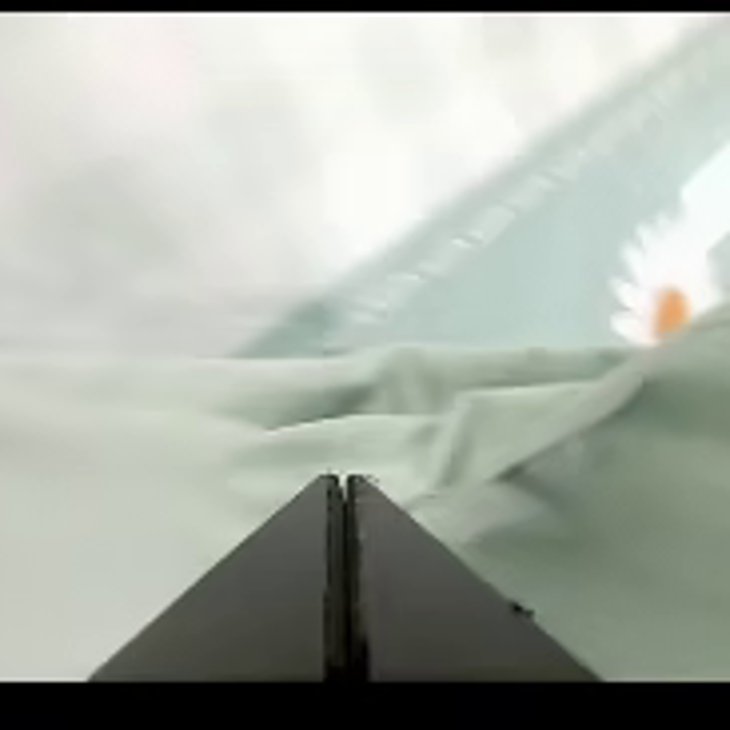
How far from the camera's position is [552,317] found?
1.618ft

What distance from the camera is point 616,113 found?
518 millimetres

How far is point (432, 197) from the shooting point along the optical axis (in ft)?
1.410

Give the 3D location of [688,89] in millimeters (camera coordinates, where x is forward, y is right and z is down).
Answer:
(563, 189, -162)

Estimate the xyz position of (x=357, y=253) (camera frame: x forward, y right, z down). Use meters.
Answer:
(0.403, -0.003, -0.047)

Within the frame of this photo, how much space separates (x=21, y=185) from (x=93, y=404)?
7.7 centimetres

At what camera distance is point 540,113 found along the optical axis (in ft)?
1.561

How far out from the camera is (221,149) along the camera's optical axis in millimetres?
354

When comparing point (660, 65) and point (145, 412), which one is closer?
point (145, 412)

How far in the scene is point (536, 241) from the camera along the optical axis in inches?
18.91

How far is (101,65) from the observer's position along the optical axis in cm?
31.9

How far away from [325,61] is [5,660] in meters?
0.251

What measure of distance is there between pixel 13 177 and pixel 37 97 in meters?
0.027

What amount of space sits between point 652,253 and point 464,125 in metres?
0.168

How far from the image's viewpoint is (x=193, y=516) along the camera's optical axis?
359 mm

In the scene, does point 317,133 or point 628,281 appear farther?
point 628,281

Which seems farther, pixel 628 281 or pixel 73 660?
pixel 628 281

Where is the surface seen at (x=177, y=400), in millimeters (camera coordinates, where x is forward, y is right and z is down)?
(351, -69, 13)

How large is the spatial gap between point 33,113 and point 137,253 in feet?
0.188

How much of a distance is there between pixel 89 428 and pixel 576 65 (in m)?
0.314

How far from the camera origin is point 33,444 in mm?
317
